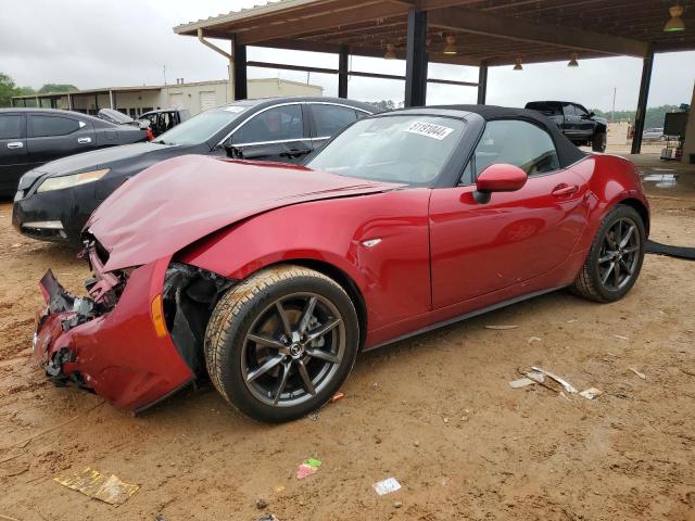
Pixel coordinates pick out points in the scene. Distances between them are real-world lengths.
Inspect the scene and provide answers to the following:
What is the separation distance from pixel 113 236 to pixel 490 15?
1263 cm

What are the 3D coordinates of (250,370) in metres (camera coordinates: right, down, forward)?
(-0.42, 0.48, 2.33)

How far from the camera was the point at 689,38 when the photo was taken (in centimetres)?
1670

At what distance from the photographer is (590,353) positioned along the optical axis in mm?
3197

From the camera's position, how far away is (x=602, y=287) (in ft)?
12.8

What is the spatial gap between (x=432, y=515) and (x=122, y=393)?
1.34 meters

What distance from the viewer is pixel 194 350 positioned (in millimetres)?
2256

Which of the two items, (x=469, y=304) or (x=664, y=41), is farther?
(x=664, y=41)

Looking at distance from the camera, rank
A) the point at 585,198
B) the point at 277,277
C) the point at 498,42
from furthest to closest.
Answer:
1. the point at 498,42
2. the point at 585,198
3. the point at 277,277

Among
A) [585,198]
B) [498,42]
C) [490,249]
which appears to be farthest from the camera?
[498,42]

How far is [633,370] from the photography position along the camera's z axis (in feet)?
9.80

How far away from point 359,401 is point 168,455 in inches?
36.1

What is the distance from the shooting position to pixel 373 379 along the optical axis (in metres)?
2.87

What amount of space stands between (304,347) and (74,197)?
11.0ft

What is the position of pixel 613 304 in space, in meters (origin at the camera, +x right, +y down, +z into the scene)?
(1.98, 0.33, 4.01)

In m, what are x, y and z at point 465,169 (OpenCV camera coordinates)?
(0.67, -0.51, 3.04)

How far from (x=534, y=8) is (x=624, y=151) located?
13.0m

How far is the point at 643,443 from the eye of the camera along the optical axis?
2332 mm

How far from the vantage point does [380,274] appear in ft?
8.61

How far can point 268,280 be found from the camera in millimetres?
2266

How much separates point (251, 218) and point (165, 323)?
56 cm

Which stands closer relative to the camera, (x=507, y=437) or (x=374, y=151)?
(x=507, y=437)

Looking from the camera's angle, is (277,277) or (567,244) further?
(567,244)
